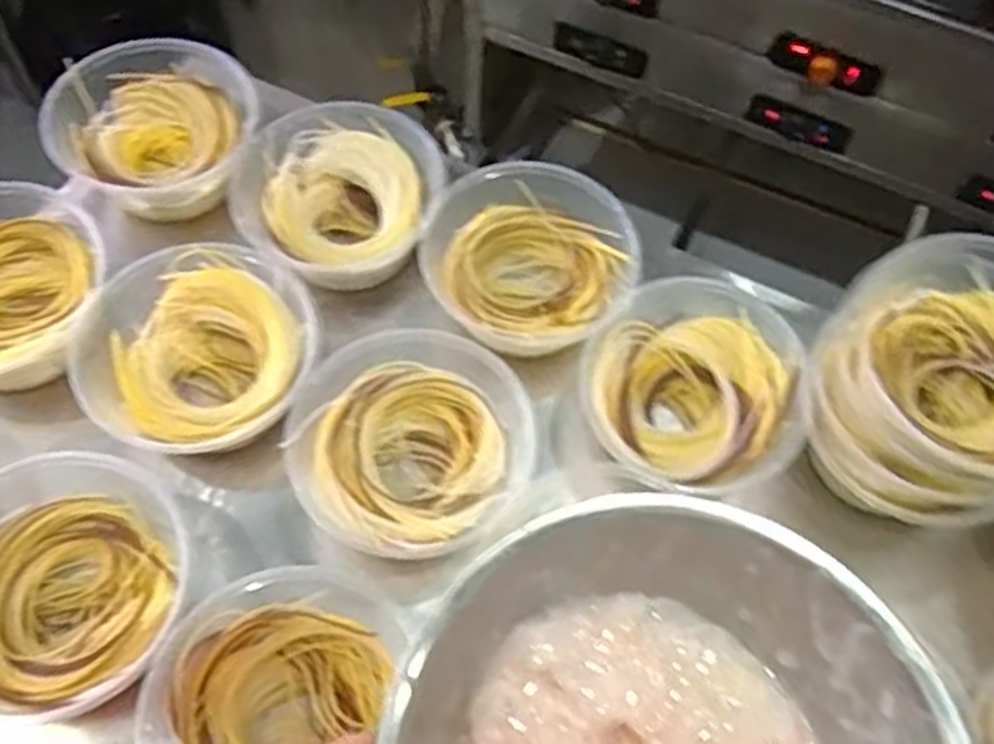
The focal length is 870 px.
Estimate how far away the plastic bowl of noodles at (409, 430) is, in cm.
63.9
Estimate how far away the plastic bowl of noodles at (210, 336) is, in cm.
66.6
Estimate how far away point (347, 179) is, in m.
0.707
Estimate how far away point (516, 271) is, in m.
0.679
